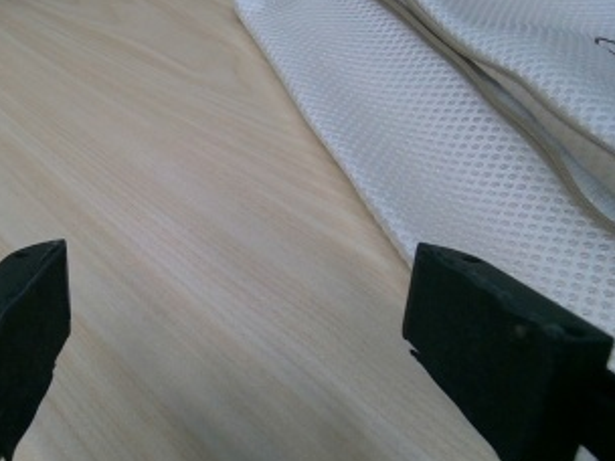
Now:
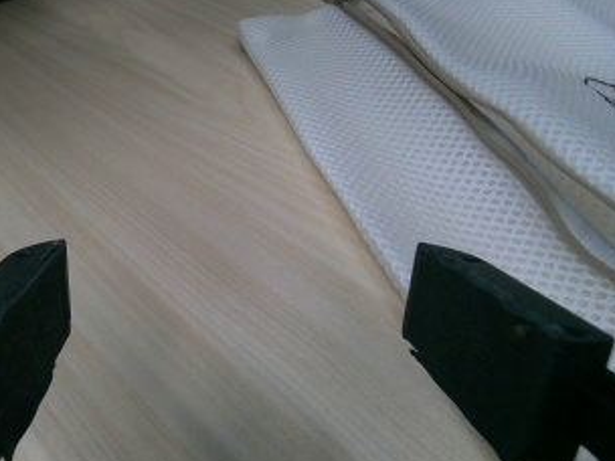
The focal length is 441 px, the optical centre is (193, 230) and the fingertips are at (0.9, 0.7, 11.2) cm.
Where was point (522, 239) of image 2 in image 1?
[533, 204]
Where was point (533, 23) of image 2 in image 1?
out of view
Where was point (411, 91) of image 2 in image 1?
[414, 56]
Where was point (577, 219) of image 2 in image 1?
[591, 182]
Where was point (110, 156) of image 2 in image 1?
[101, 131]
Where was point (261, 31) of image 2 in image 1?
out of view
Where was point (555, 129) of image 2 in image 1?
[567, 88]
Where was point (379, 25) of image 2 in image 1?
out of view
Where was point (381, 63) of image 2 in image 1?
[382, 28]
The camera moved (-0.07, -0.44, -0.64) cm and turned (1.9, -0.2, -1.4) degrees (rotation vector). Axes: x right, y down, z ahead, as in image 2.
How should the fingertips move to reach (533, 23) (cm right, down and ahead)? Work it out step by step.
Match in image 1: out of view, so can't triangulate
Estimated depth ≈ 24.6 cm
Right of the camera ≈ 19.1 cm
Down from the camera ≈ -11.7 cm
Offset = (right, down, depth) - fingertips = (19.1, -11.7, 24.6) - (0.9, 0.7, 11.2) = (18.2, -12.4, 13.4) cm
Between the fingers? no
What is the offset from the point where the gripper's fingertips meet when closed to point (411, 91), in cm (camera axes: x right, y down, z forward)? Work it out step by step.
Match in image 1: (414, 56)
Lens distortion: small, but there's too little parallax to triangulate reliably
Estimated depth ≈ 20.2 cm
Right of the camera = (x - centre x) * depth / focal length = (411 - 193) * 20.2 / 441 = 10.0 cm
Down from the camera = (y - centre y) * depth / focal length = (91 - 230) * 20.2 / 441 = -6.4 cm
Offset = (right, down, depth) - fingertips = (10.0, -6.4, 20.2) - (0.9, 0.7, 11.2) = (9.1, -7.1, 9.0) cm
Between the fingers? no
